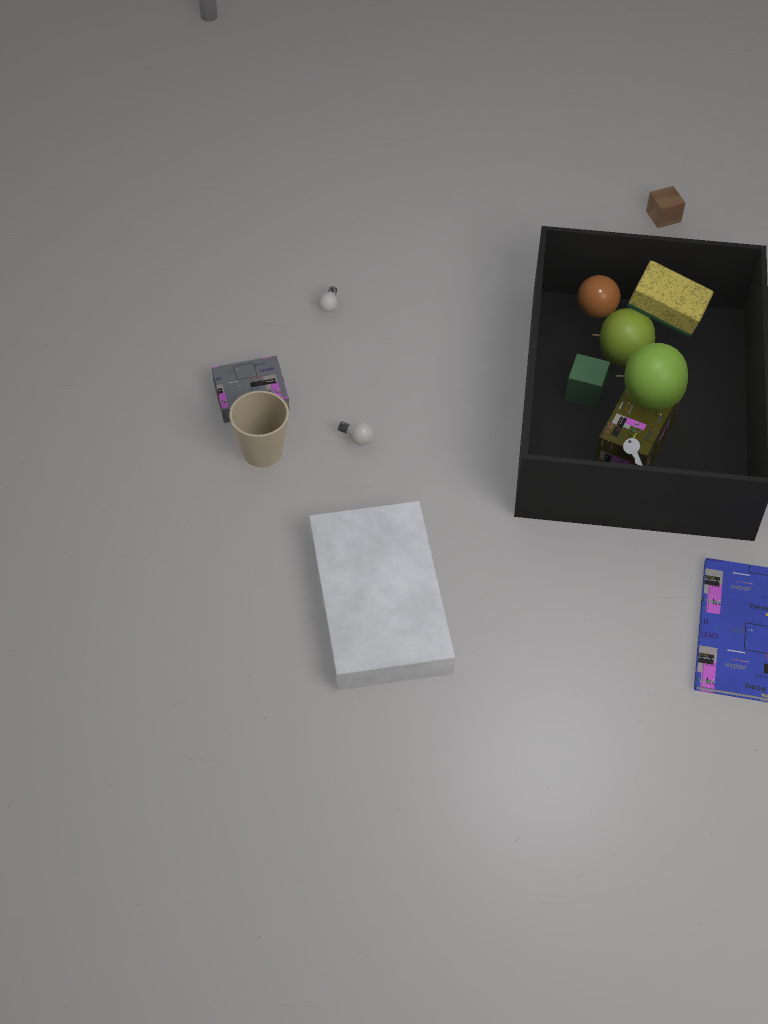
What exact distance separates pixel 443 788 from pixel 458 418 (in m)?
0.534

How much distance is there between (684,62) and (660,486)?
93.6 cm

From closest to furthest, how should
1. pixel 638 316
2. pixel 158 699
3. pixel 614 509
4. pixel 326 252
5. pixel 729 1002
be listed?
1. pixel 729 1002
2. pixel 158 699
3. pixel 614 509
4. pixel 638 316
5. pixel 326 252

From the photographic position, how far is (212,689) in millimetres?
1789

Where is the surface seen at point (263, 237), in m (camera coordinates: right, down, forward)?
(-0.174, -0.397, 2.226)

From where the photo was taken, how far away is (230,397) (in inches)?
79.18

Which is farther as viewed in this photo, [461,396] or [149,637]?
[461,396]

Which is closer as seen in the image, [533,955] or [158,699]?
[533,955]

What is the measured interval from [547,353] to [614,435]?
0.741 ft

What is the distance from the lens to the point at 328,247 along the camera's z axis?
87.21 inches

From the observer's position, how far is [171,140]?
2348mm

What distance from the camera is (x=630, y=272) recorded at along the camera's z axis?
211.3 centimetres

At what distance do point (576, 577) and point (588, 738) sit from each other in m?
0.220

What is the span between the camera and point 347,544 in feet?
6.115

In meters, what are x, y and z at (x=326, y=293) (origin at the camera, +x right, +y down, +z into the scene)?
(-0.079, -0.302, 2.127)

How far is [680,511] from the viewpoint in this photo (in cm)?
188.7

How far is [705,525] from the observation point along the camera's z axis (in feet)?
6.245
